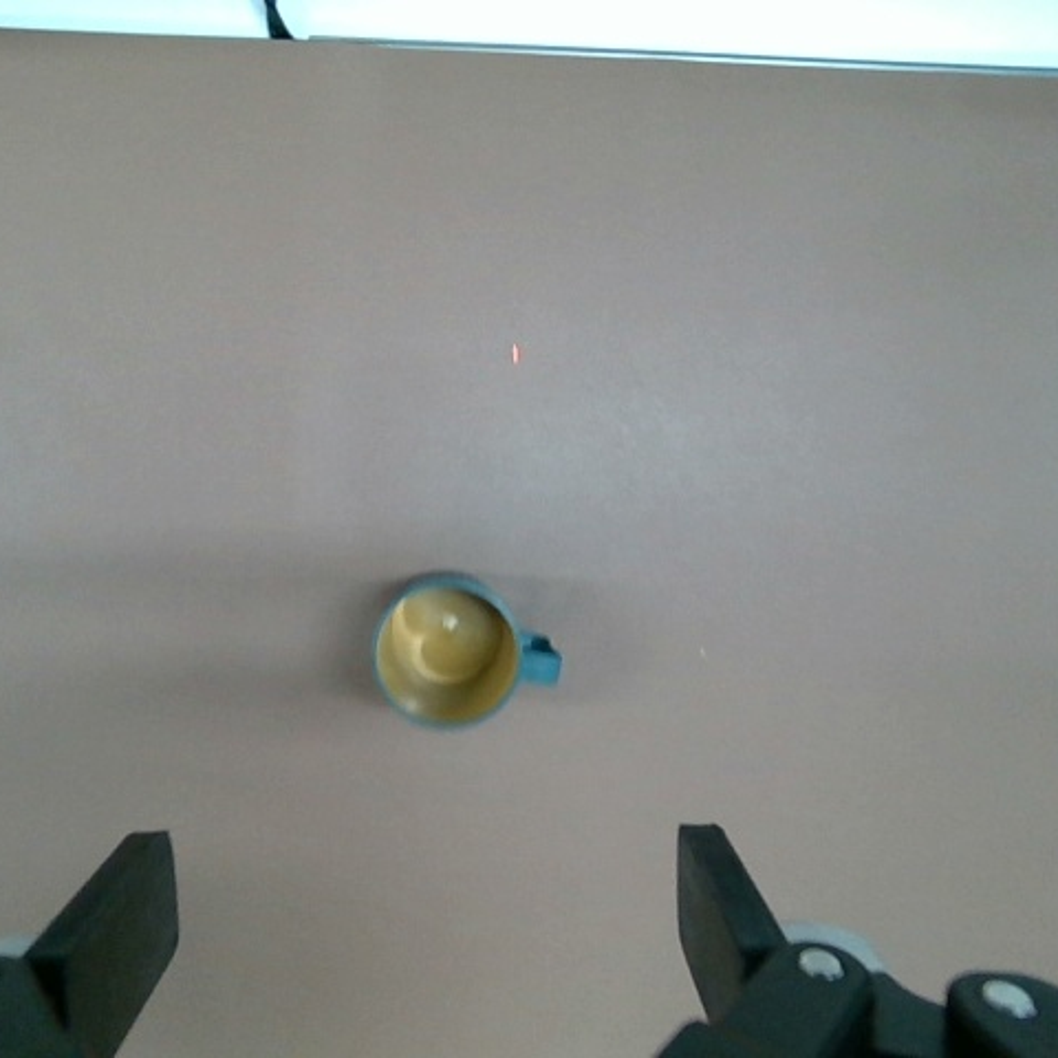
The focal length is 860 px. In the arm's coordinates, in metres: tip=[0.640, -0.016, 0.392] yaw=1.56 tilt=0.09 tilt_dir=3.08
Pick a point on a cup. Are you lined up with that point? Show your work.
Cup: pixel (450, 651)
Where the gripper would land: (459, 608)
Error right in the image ≈ -0.006 m
Error up in the image ≈ -0.028 m
Image right, in the arm's axes = (cos(yaw), sin(yaw)) = (cos(1.56), sin(1.56)) = (0.011, 1.000)
Image up, in the arm's axes = (-sin(yaw), cos(yaw)) = (-1.000, 0.011)
Move = error right × image right + error up × image up = -0.006 × (0.011, 1.000) + (-0.028) × (-1.000, 0.011) = (0.028, -0.006) m
Target = tip + move = (0.640, -0.016) + (0.028, -0.006) = (0.668, -0.022) m
Distance to move = √(0.028² + (-0.006)²) = 0.029 m
Lined up (within 0.02 m)? 0.029 ≥ 0.02, so no
